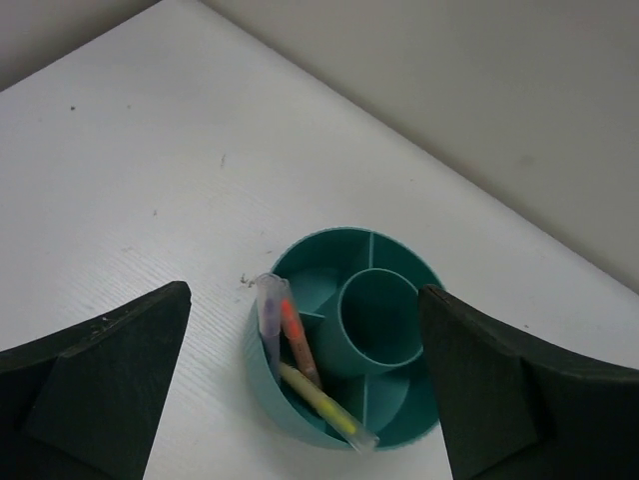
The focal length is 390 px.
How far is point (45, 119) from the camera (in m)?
0.356
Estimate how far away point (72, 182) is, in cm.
33.6
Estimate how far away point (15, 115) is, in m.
0.349
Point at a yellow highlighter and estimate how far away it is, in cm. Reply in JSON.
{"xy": [362, 440], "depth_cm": 20.7}
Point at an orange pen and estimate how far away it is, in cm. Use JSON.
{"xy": [292, 324], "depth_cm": 23.8}
